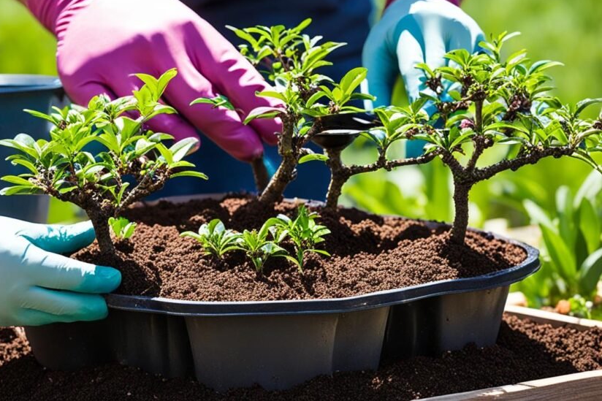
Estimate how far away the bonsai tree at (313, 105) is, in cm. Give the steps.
Endpoints: (251, 161), (430, 161)
Physical size ≈ 17.7 cm
Size in the image = 430 − 251 = 179 px
Focal length ≈ 1830 px
Distance from the camera = focal length × physical size / size in the image = 1830 × 17.7 / 179 = 181.0 cm
